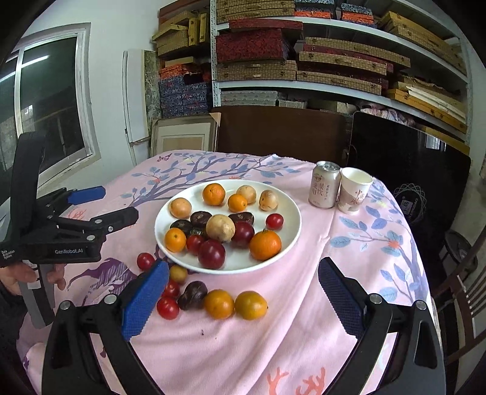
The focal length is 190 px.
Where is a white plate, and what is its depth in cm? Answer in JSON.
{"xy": [238, 261], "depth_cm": 27.2}
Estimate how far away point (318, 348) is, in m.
0.155
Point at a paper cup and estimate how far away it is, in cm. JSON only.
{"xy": [351, 180], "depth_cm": 31.8}
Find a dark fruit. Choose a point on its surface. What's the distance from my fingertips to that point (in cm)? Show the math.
Where the fingertips would meet: at (245, 258), depth ≈ 12.9 cm
Dark fruit: at (211, 254), depth ≈ 24.2 cm
Ahead = object depth − fingertip depth = 24.2 − 12.9 = 11.3 cm
Right of the fingertips ≈ -4.4 cm
Down from the fingertips ≈ 2.6 cm
Distance = √(ahead² + right² + down²) = √(11.3² + (-4.4)² + 2.6²) = 12.4 cm
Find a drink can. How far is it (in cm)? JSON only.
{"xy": [326, 174], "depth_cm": 34.9}
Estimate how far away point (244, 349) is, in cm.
16.6
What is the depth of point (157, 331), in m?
0.180
